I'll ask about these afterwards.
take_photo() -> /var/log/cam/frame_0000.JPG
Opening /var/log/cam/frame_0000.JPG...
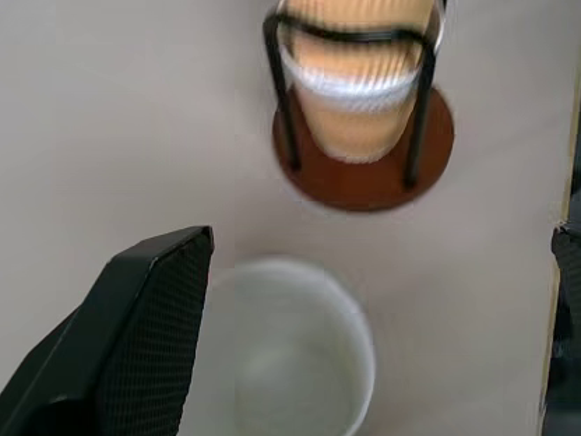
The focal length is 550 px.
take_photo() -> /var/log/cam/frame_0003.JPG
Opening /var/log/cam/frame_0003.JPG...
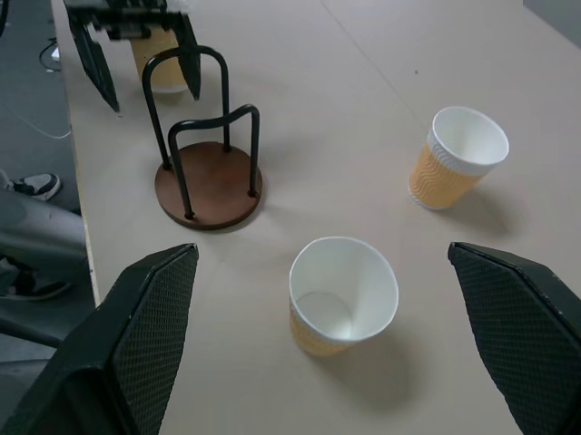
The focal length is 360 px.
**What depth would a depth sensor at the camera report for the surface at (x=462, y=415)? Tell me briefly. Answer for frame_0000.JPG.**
10.0 inches or so.

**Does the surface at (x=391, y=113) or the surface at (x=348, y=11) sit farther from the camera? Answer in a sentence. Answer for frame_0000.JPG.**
The surface at (x=391, y=113) sits farther back.

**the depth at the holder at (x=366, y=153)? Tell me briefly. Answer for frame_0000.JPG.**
Estimated at 11.6 inches.

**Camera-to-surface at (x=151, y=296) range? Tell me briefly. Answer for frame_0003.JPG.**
Looks like 2.8 inches.

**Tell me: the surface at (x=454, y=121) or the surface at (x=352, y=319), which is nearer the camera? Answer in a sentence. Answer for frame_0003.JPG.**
The surface at (x=352, y=319) sits closer.

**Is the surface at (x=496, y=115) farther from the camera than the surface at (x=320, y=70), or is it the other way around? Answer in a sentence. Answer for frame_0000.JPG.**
The surface at (x=496, y=115) sits farther back.

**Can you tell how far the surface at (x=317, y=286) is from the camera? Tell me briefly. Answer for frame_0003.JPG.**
Close to 12.1 inches.

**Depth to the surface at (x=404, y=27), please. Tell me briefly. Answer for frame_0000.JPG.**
About 7.8 inches from the camera.

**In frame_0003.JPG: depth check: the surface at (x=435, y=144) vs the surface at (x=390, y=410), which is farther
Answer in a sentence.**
I'd go with the surface at (x=435, y=144).

